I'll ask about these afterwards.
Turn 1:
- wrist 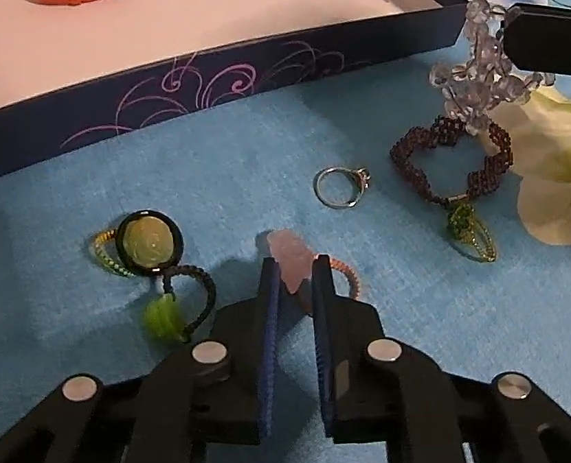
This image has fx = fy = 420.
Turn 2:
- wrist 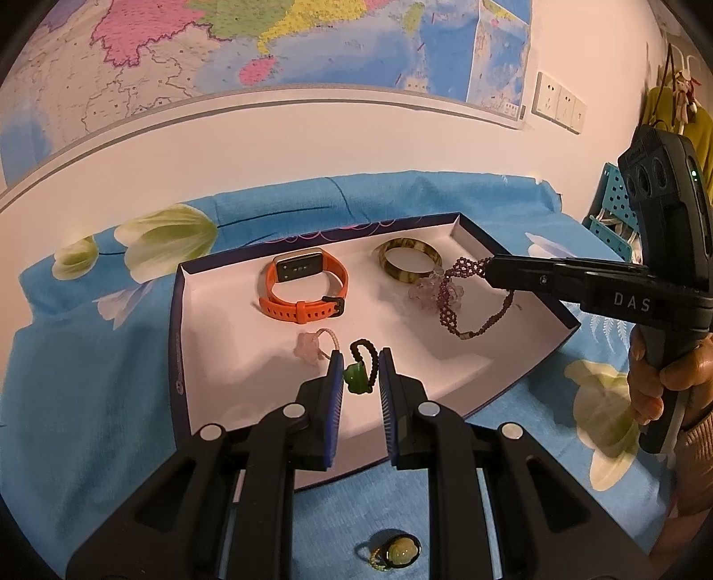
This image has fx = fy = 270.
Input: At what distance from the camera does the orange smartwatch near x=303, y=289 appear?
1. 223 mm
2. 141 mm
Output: 1. 223 mm
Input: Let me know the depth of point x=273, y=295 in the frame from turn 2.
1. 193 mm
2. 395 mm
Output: 1. 193 mm
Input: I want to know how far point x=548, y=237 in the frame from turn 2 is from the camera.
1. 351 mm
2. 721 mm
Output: 1. 351 mm
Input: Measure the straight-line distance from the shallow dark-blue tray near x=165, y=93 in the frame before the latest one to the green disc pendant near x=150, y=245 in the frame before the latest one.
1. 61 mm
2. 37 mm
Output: 1. 61 mm
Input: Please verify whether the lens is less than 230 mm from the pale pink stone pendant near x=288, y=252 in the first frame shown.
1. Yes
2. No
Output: 1. Yes
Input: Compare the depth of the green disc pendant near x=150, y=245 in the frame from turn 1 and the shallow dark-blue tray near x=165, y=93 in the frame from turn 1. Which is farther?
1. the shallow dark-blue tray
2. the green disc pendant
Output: 1. the shallow dark-blue tray
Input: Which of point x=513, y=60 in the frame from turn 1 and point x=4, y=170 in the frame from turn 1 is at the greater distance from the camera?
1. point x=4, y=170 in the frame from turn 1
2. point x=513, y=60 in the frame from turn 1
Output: 1. point x=4, y=170 in the frame from turn 1
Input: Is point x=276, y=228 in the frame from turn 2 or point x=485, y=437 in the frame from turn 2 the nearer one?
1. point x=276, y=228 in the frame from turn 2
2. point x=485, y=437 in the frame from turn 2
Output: 2. point x=485, y=437 in the frame from turn 2
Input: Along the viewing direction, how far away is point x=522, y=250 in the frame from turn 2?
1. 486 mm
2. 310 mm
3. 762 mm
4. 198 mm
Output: 2. 310 mm
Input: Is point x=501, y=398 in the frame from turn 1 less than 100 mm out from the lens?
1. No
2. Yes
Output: 2. Yes
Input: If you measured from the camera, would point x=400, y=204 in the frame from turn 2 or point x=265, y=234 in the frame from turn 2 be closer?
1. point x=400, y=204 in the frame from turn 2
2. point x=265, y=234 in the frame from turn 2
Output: 2. point x=265, y=234 in the frame from turn 2
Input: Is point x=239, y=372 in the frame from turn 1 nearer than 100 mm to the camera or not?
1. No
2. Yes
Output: 2. Yes
